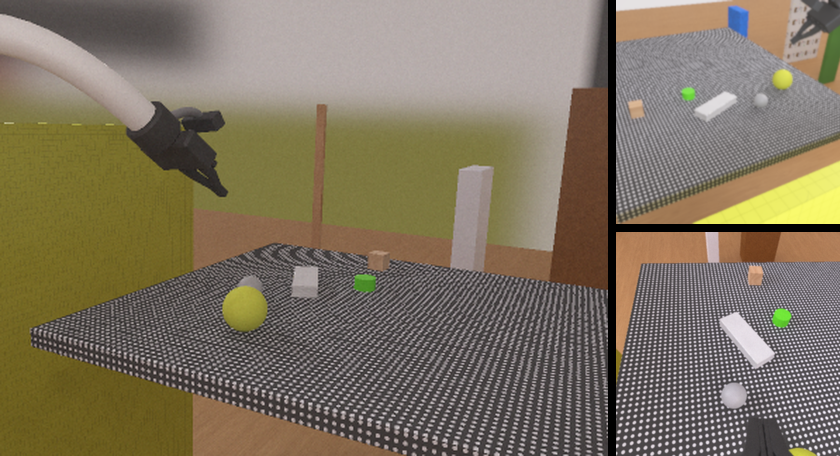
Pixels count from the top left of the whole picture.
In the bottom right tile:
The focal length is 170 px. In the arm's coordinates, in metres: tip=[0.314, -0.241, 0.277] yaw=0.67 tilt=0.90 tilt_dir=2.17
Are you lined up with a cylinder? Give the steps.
Cylinder: pixel (781, 317)
Where the gripper would land if lowered straight down: (738, 449)
Offset right in the image ≈ 0.088 m
Offset up in the image ≈ 0.272 m
Image right, in the arm's axes = (cos(yaw), sin(yaw)) = (cos(0.67), sin(0.67)) = (0.784, 0.621)
Image up, in the arm's axes = (-sin(yaw), cos(yaw)) = (-0.621, 0.784)
Move = offset right × image right + offset up × image up = 0.088 × (0.784, 0.621) + 0.272 × (-0.621, 0.784) = (-0.100, 0.268) m
Goal = tip + move = (0.314, -0.241) + (-0.100, 0.268) = (0.214, 0.027) m
Length of the move = √((-0.100)² + 0.268²) = 0.286 m
Lined up (within 0.02 m)? 0.286 ≥ 0.02, so no
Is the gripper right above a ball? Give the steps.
Ball: pixel (734, 395)
Where the gripper would land if lowered straight down: (738, 449)
Offset right in the image ≈ -0.013 m
Offset up in the image ≈ 0.071 m
Image right, in the arm's axes = (cos(yaw), sin(yaw)) = (cos(0.67), sin(0.67)) = (0.784, 0.621)
Image up, in the arm's axes = (-sin(yaw), cos(yaw)) = (-0.621, 0.784)
Move = offset right × image right + offset up × image up = -0.013 × (0.784, 0.621) + 0.071 × (-0.621, 0.784) = (-0.054, 0.048) m
Goal = tip + move = (0.314, -0.241) + (-0.054, 0.048) = (0.260, -0.193) m
Length of the move = √((-0.054)² + 0.048²) = 0.072 m
Lined up (within 0.02 m)? 0.072 ≥ 0.02, so no
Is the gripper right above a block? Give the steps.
Block: pixel (747, 339)
Where the gripper would land if lowered straight down: (738, 449)
Offset right in the image ≈ 0.008 m
Offset up in the image ≈ 0.198 m
Image right, in the arm's axes = (cos(yaw), sin(yaw)) = (cos(0.67), sin(0.67)) = (0.784, 0.621)
Image up, in the arm's axes = (-sin(yaw), cos(yaw)) = (-0.621, 0.784)
Move = offset right × image right + offset up × image up = 0.008 × (0.784, 0.621) + 0.198 × (-0.621, 0.784) = (-0.117, 0.160) m
Goal = tip + move = (0.314, -0.241) + (-0.117, 0.160) = (0.197, -0.081) m
Length of the move = √((-0.117)² + 0.160²) = 0.198 m
Lined up (within 0.02 m)? 0.198 ≥ 0.02, so no
